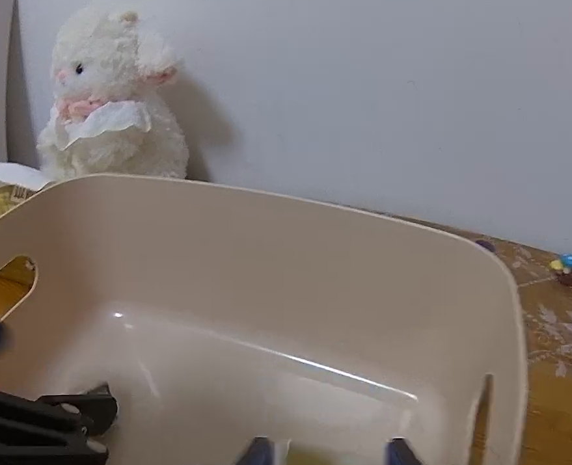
<question>Give the depth of pixel column 547, row 417 relative to the camera. No need to be exact.</question>
<answer>28 centimeters</answer>
<question>I'm wondering how far pixel column 276, row 352 is from pixel column 524, row 118. No need to be exact.</question>
<answer>32 centimeters</answer>
<question>Depth ordering question: pixel column 351, row 213 in front of pixel column 9, row 178 relative to the camera?</question>
<answer>yep</answer>
<question>please estimate depth for pixel column 524, row 118
No need to be exact.</question>
<answer>43 centimeters</answer>
<question>Check whether pixel column 341, row 443 lies at a greater depth than pixel column 276, row 352.</question>
<answer>nope</answer>
<question>Can you estimate how far pixel column 9, row 178 is from pixel column 114, row 263? No need to be exact.</question>
<answer>14 centimeters</answer>
